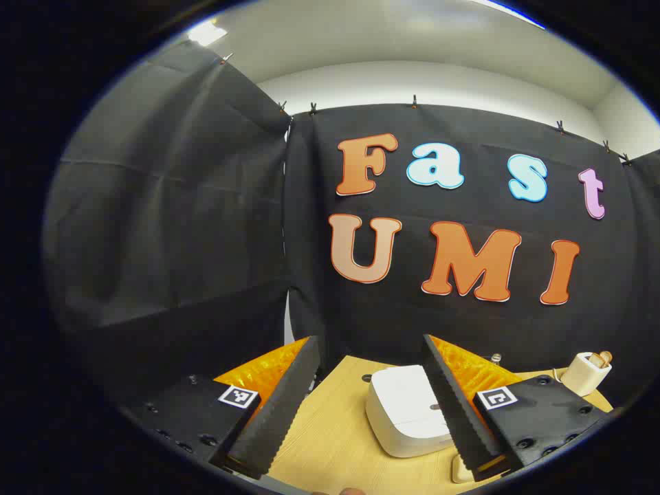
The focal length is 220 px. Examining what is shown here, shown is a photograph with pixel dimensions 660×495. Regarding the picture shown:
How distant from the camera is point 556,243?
19.74 inches

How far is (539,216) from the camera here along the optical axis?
540 millimetres

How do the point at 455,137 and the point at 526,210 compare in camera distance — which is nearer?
the point at 526,210

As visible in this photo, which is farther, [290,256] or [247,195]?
[290,256]

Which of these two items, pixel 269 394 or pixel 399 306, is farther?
pixel 399 306

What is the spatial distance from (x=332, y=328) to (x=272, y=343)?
306mm

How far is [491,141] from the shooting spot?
24.44 inches

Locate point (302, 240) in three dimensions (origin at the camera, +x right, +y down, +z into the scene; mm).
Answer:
(-131, -38, 1023)

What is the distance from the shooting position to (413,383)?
16.30 inches

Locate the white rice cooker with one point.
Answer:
(405, 412)

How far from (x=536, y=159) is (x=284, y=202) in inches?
46.38

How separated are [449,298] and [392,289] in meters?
0.228

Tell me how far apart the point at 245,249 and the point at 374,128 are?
809 mm

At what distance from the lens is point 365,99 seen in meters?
0.898

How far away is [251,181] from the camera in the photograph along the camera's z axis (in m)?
0.831

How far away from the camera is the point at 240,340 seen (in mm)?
740

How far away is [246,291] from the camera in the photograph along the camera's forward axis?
2.574 ft

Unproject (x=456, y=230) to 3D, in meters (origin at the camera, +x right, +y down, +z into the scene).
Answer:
(0.452, -0.071, 0.690)

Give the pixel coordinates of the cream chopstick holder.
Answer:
[586, 373]
